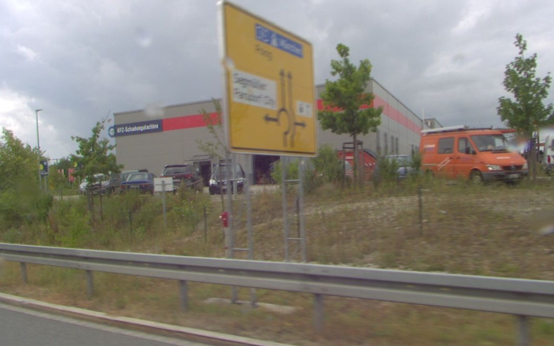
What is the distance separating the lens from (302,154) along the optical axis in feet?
26.4

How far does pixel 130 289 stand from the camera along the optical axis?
7.56 m

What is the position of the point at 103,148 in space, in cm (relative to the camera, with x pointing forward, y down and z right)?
(2223, -113, -834)

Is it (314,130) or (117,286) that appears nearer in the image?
(117,286)

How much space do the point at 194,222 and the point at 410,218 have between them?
1012 centimetres

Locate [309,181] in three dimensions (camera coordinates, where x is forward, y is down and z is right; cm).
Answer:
(1753, 30, 122)

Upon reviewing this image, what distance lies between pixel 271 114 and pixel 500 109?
664 inches

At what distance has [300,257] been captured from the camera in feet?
33.1

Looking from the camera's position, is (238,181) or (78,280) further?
(238,181)

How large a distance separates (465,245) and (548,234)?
1.55 meters

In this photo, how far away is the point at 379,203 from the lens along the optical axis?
43.8ft

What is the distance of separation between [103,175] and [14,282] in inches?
579

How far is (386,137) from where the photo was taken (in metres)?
37.2

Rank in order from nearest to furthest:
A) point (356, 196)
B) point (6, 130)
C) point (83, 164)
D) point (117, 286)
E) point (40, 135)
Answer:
point (117, 286) → point (356, 196) → point (83, 164) → point (6, 130) → point (40, 135)

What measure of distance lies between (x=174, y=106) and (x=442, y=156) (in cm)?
2664

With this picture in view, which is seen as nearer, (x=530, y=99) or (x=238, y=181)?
(x=530, y=99)

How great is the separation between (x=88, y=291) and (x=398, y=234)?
6.35 metres

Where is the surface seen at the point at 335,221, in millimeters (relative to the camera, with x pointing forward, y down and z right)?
(12211, 1237, 1539)

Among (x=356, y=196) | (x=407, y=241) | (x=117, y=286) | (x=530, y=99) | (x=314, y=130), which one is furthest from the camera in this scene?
(x=530, y=99)

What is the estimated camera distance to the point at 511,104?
19.7 metres

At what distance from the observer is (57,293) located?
719cm

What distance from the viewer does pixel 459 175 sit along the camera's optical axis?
18890mm

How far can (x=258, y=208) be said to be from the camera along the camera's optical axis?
1676 cm
